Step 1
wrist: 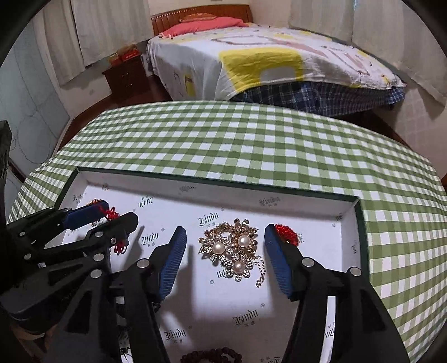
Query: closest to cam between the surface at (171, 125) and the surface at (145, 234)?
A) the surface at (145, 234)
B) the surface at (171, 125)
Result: A
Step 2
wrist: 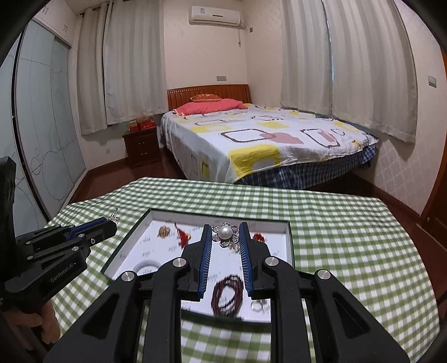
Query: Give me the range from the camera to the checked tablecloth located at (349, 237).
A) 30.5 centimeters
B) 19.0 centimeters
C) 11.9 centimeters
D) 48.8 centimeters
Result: A
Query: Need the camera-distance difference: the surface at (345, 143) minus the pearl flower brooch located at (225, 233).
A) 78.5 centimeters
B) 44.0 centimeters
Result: A
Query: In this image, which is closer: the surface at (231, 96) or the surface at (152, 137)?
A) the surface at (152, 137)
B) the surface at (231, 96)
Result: A
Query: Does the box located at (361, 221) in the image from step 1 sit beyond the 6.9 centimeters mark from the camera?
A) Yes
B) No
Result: A
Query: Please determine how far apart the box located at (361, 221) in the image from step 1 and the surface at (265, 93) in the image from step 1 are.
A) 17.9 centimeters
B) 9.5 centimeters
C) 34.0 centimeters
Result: C
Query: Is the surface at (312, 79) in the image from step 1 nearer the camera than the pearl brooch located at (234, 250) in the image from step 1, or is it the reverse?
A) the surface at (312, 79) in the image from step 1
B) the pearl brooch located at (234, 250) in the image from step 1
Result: B
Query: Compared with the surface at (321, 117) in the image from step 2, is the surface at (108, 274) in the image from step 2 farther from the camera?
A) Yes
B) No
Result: B
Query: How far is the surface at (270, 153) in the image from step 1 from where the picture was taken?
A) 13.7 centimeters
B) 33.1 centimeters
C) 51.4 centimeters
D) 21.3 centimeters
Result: D
